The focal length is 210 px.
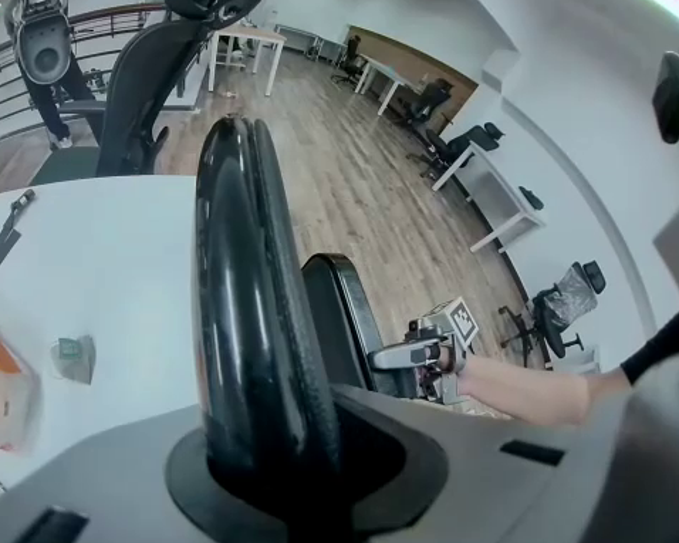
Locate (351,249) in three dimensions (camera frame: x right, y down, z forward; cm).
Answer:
(8.3, -14.9, 144.9)

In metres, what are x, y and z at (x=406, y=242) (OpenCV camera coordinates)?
(0.567, -0.244, 1.794)

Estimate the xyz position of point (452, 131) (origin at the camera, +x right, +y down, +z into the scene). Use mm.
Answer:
(1911, -2258, 3067)

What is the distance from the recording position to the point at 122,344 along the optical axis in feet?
0.457

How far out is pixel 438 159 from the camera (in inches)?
107.88

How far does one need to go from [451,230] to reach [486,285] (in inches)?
27.25

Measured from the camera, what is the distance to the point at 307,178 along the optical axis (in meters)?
1.631

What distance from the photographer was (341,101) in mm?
3160

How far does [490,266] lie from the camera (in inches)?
95.78

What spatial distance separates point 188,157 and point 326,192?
3.553ft

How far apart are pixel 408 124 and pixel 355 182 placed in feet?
9.853

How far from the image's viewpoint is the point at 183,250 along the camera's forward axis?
21.7 centimetres

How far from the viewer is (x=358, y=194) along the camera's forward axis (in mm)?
1827

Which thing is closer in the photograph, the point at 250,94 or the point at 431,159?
the point at 250,94

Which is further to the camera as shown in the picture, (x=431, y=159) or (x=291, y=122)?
(x=431, y=159)

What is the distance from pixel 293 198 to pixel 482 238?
257.4 cm

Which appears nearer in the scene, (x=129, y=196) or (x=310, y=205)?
(x=129, y=196)

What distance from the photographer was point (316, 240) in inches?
52.88

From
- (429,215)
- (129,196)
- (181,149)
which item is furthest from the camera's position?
(429,215)

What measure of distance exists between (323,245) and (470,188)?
3012 mm

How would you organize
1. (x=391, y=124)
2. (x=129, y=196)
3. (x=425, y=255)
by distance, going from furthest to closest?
(x=391, y=124), (x=425, y=255), (x=129, y=196)

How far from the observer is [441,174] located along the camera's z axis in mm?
2930

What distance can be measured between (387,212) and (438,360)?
5.631 feet
